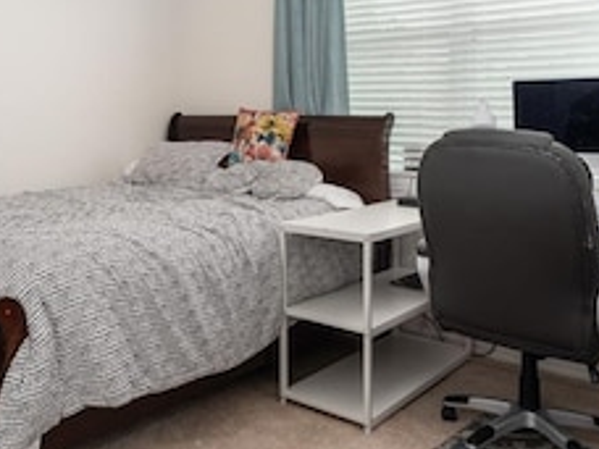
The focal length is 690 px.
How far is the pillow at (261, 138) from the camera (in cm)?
373.6
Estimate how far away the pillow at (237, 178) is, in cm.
348.4
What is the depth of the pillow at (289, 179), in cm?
333.7
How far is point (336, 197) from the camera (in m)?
3.32
